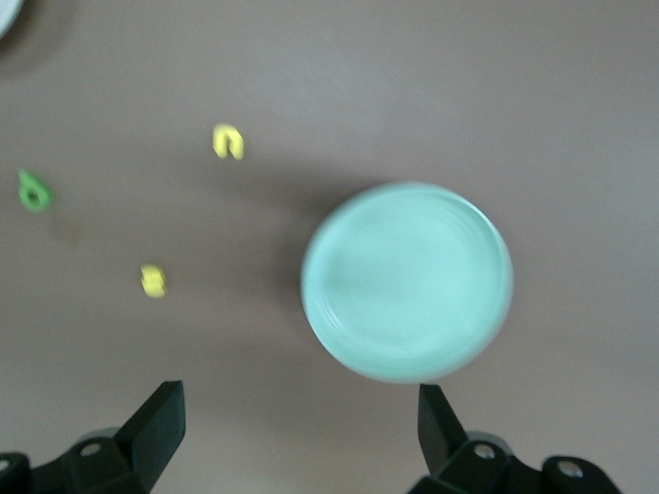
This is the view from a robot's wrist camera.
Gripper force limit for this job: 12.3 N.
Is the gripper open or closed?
The gripper is open, with its two black fingers spread apart.

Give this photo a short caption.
Turquoise plate and small colorful pieces

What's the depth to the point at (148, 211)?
approx. 14.9 inches

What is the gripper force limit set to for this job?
The gripper force limit is set to 12.3 N.

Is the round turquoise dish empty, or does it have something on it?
The dish is empty.

